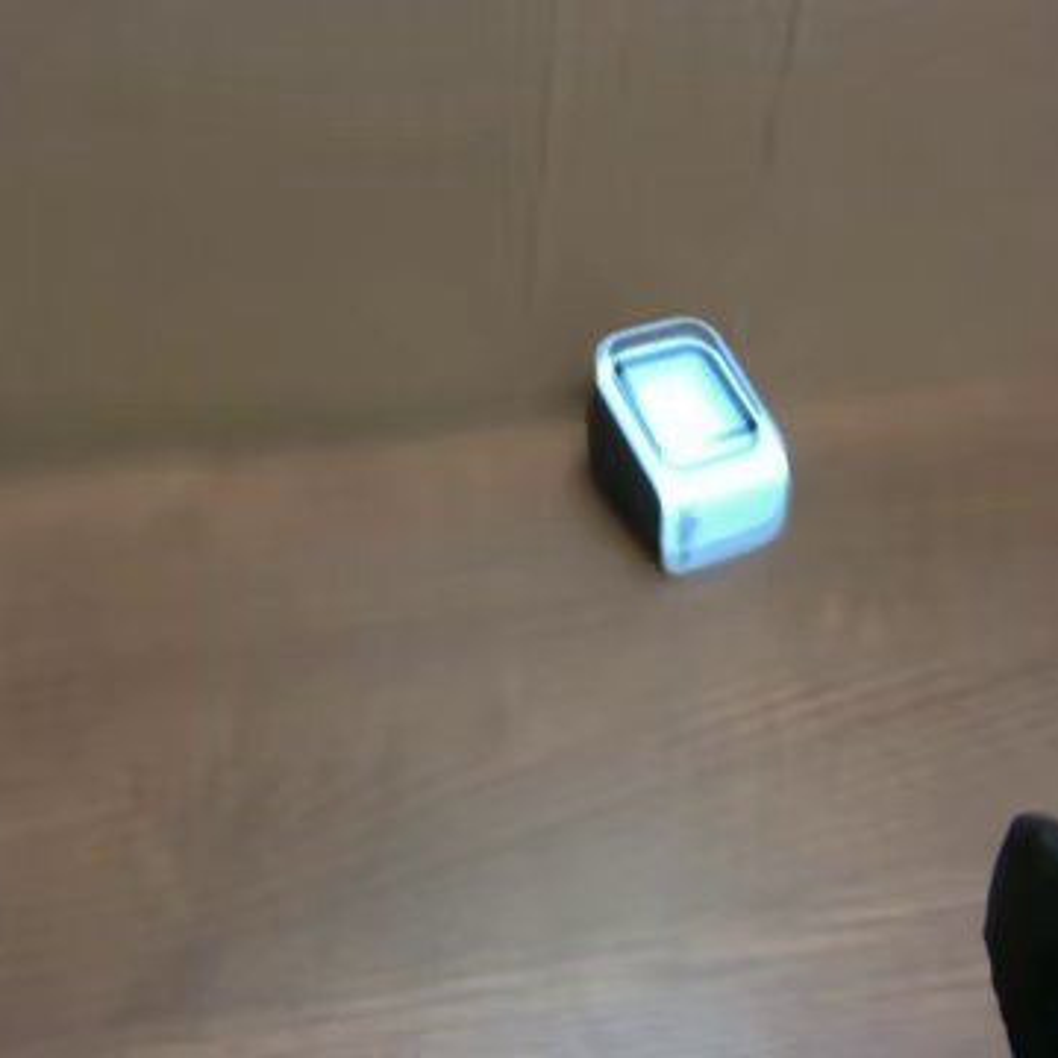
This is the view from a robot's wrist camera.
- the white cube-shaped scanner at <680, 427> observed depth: 56 centimeters
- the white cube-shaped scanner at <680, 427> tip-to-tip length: 15 centimeters
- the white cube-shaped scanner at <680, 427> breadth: 11 centimeters
